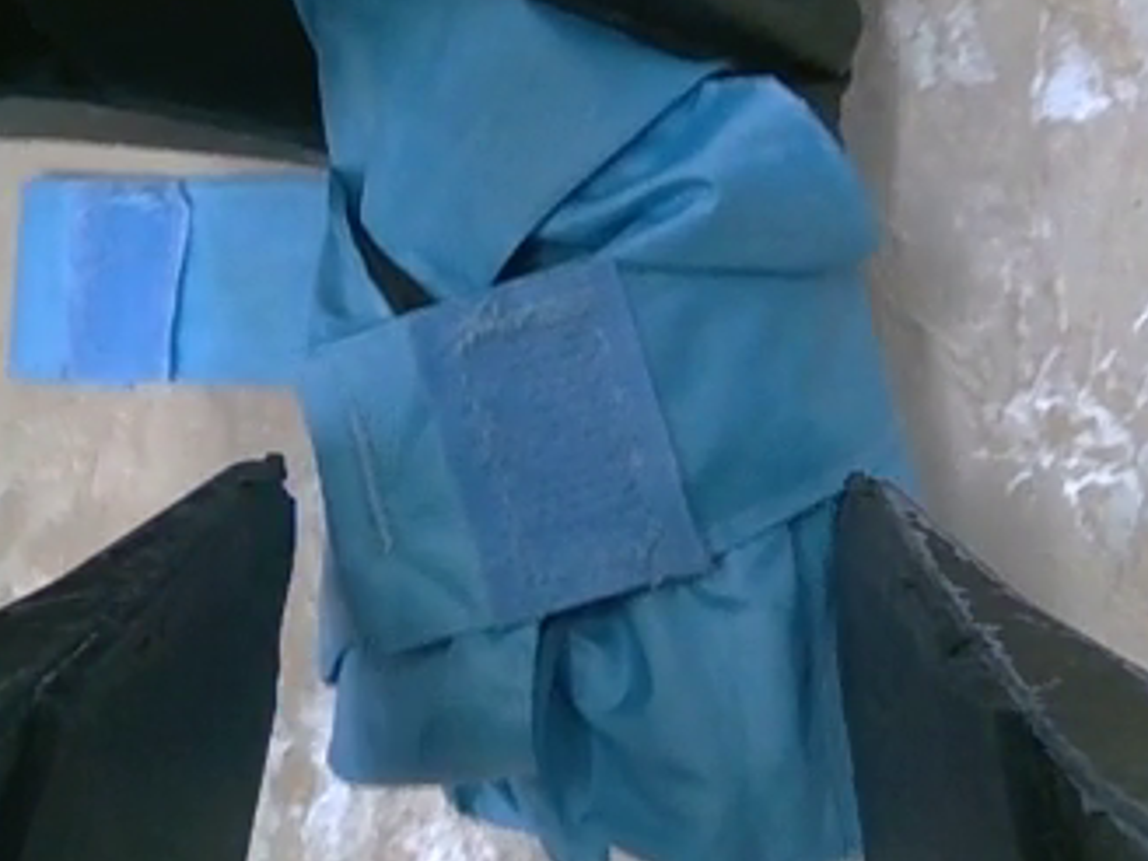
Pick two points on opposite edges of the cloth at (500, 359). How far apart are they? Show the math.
True span ≈ 7.6 cm
Edges: (347, 779), (619, 37)
Span in pixels = √((619 − 347)² + (779 − 37)²) = 790 px
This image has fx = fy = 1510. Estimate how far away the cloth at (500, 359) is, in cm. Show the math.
Distance from the camera = focal length × true span / span in pixels = 1510 × 7.6 / 790 = 14.5 cm
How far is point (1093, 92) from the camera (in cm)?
18.4
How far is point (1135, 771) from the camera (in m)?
0.081
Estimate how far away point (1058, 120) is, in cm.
18.5
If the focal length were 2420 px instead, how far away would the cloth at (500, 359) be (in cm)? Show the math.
Distance from the camera = focal length × true span / span in pixels = 2420 × 7.6 / 790 = 23.3 cm
